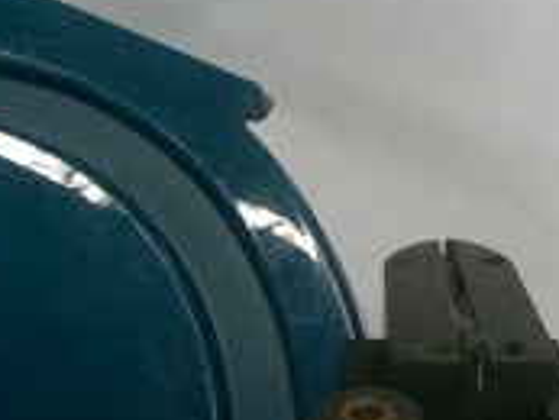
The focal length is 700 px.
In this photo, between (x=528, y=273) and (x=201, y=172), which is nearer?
(x=201, y=172)

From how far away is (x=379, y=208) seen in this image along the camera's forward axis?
17.5cm

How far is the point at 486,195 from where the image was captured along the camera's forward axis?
0.172 m

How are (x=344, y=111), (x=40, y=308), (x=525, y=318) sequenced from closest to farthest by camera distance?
(x=525, y=318) < (x=40, y=308) < (x=344, y=111)

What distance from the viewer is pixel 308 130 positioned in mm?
185

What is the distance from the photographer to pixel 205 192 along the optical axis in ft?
0.382

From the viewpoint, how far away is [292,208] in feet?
0.381

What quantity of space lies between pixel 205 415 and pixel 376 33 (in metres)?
0.124

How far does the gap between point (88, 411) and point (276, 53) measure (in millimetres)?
119

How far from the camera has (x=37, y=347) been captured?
106 mm

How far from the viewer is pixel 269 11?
19.9cm

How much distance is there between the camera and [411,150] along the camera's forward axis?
0.588ft

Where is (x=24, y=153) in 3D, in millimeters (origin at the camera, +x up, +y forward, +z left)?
(8, 115, 38)

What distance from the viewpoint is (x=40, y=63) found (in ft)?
0.395

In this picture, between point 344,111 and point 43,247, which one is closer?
point 43,247

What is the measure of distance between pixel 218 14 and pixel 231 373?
0.123 metres

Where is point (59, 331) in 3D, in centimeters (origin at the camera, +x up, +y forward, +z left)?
(-1.8, 10.7, 3.1)

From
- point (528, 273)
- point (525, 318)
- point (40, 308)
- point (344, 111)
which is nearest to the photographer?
point (525, 318)

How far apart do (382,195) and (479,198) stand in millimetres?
24

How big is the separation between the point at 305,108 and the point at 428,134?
1.30 inches

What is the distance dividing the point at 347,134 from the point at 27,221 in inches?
3.68

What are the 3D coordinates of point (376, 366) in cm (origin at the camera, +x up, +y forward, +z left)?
(-2.0, 8.6, -1.2)
